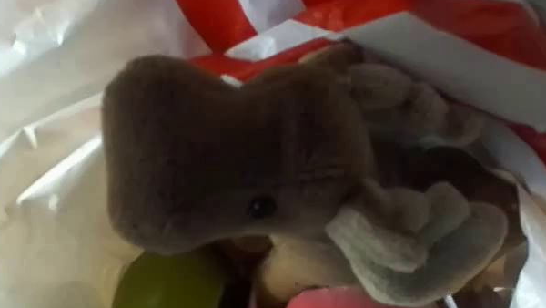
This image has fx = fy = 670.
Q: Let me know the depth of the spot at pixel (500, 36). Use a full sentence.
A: In camera coordinates, the spot at pixel (500, 36) has a depth of 0.211 m.
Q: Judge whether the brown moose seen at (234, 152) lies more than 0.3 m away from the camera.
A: no
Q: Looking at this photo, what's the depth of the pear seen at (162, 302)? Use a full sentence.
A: The pear seen at (162, 302) lies at roughly 0.288 m from the camera.
